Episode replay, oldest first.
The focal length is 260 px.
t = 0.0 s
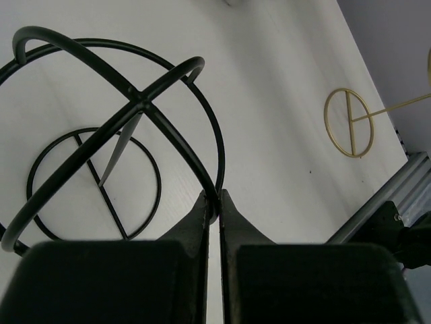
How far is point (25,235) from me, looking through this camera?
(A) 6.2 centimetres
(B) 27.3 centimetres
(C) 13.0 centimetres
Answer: (B) 27.3 centimetres
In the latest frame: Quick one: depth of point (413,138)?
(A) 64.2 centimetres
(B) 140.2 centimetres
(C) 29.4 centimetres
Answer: (A) 64.2 centimetres
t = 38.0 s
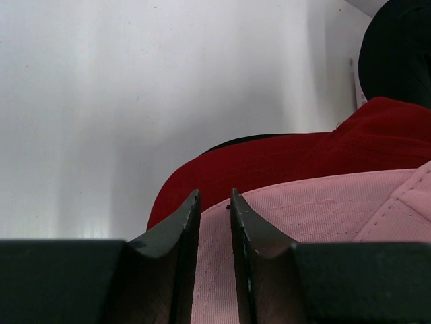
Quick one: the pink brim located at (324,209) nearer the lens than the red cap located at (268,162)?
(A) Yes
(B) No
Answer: (A) Yes
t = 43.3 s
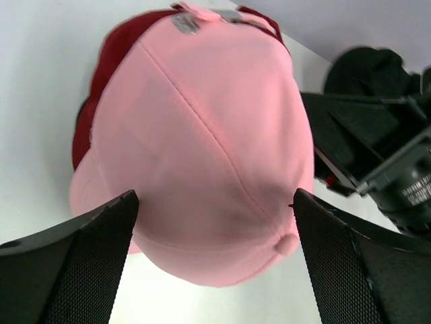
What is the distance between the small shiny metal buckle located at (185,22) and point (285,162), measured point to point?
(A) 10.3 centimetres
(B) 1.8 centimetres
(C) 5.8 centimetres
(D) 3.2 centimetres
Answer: (A) 10.3 centimetres
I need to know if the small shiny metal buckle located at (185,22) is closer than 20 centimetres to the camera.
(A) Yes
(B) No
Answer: (A) Yes
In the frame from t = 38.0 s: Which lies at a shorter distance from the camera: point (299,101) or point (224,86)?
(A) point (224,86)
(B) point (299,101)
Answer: (A) point (224,86)
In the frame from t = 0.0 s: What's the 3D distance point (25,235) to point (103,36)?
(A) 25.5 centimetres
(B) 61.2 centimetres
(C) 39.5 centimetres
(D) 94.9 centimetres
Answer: (A) 25.5 centimetres
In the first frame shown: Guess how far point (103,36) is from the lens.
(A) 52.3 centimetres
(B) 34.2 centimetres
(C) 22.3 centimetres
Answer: (B) 34.2 centimetres
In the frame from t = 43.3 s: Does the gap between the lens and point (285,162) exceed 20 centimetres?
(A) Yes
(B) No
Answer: (B) No
